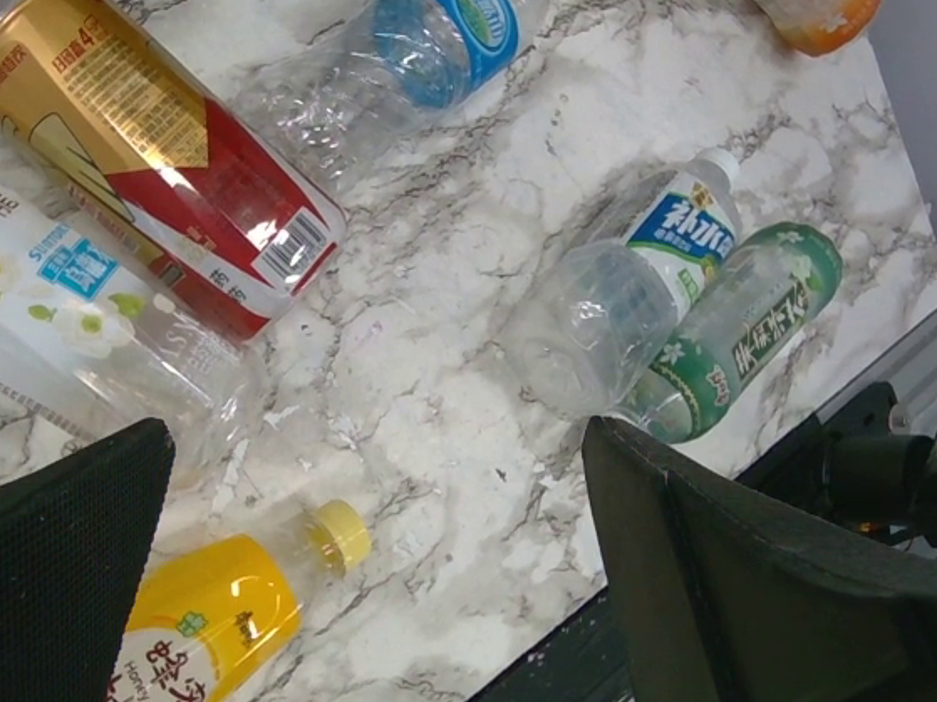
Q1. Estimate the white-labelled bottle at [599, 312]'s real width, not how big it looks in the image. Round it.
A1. In reality, the white-labelled bottle at [599, 312] is 7 cm wide.

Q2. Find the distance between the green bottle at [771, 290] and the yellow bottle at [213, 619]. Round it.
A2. The estimated distance from the yellow bottle at [213, 619] to the green bottle at [771, 290] is 35 cm.

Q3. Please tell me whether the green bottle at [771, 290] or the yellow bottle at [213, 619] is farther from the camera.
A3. Ranking the green bottle at [771, 290] and the yellow bottle at [213, 619] by depth, the farther comes out as the green bottle.

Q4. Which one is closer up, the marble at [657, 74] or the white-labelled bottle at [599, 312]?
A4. When the marble at [657, 74] and the white-labelled bottle at [599, 312] are compared by distance to the camera, the closer is the white-labelled bottle.

